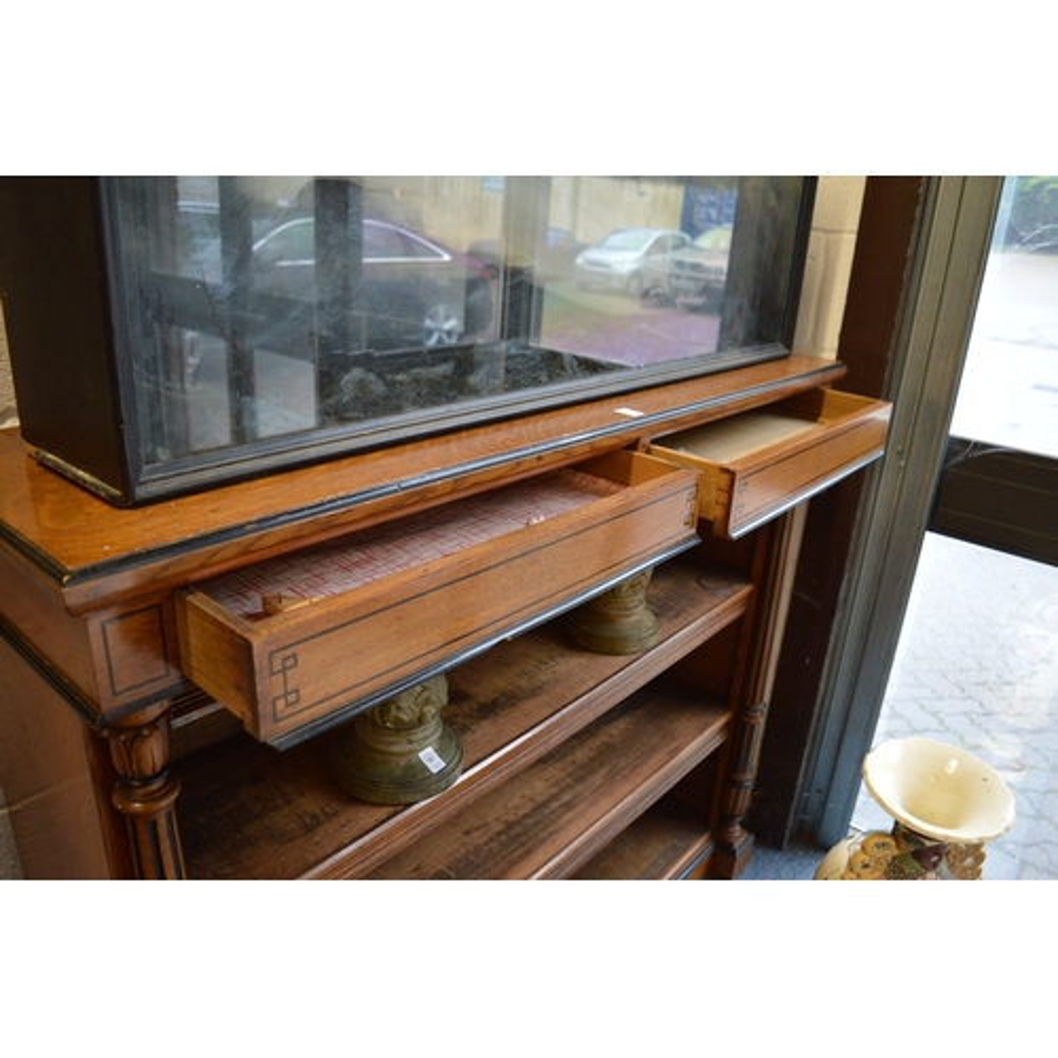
From the black door frame seen at (x=872, y=506), how far is the wooden shelf seen at (x=489, y=720) in cm?

94

If I drew a straight line from the open drawer seen at (x=426, y=591) to point (x=176, y=504), how long would it be in cm?

26

How far is point (x=136, y=851) from where the picture was taken in cm?

144

How much farther from the viewer is the wooden shelf seen at (x=489, y=720) than the open drawer seen at (x=426, y=591) in cm?

45

distance from camera to the large glass panel seen at (x=434, y=297) in cm?

169

please estimate depth for the black door frame
In cm, please.

245

